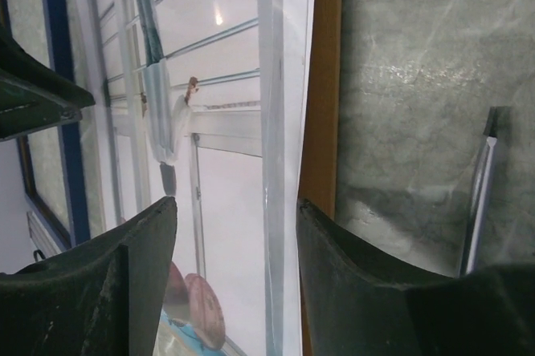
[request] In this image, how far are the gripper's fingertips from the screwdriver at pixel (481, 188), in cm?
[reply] about 9.1 cm
